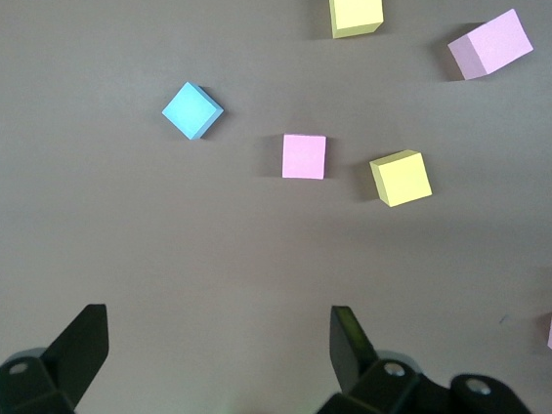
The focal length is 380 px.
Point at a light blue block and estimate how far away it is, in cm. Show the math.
Pixel: (192, 111)
Edge pixels: (175, 95), (208, 126)
Apparent size = √((208 − 175)² + (126 − 95)²) = 45 px
Actual size ≈ 6.5 cm
Depth = focal length × actual size / apparent size = 380 × 6.5 / 45 = 54.9 cm
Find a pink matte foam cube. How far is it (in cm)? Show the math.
Pixel: (496, 43)
Edge pixels: (479, 26), (501, 66)
Apparent size = √((501 − 479)² + (66 − 26)²) = 46 px
Actual size ≈ 6.0 cm
Depth = focal length × actual size / apparent size = 380 × 6.0 / 46 = 49.6 cm
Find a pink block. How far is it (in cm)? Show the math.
Pixel: (303, 150)
Edge pixels: (302, 178), (305, 135)
Apparent size = √((305 − 302)² + (178 − 135)²) = 43 px
Actual size ≈ 6.2 cm
Depth = focal length × actual size / apparent size = 380 × 6.2 / 43 = 54.8 cm
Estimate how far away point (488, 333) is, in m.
0.615
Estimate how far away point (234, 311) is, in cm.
66.6
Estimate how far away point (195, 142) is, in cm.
62.4
